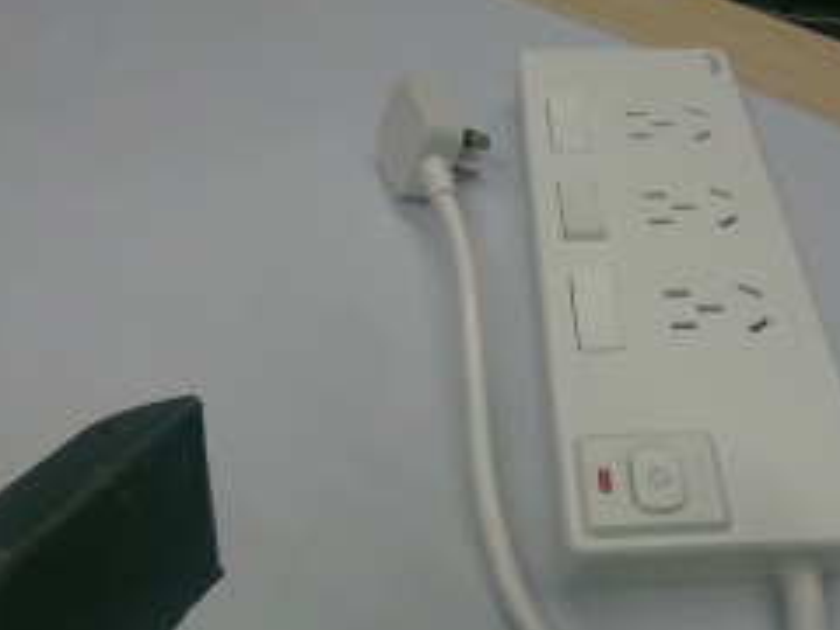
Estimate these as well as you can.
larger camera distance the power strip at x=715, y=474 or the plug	the plug
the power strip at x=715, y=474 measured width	8.4 cm
